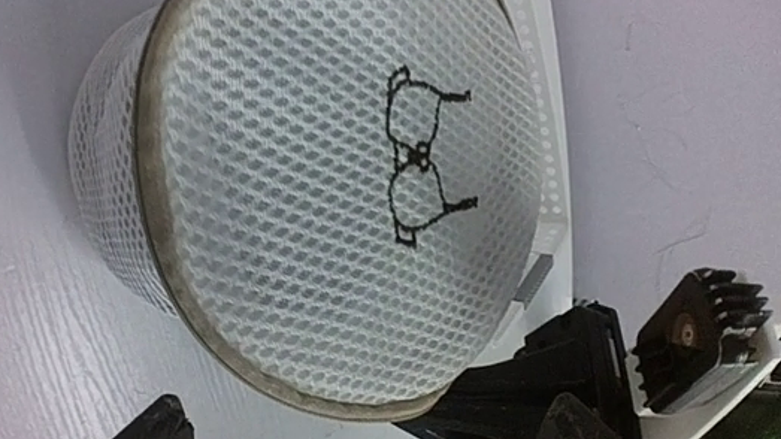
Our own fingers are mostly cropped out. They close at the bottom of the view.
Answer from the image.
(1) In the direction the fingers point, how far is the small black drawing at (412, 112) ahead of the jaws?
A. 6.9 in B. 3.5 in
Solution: B.
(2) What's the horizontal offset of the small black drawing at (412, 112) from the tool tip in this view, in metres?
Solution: 0.014 m right
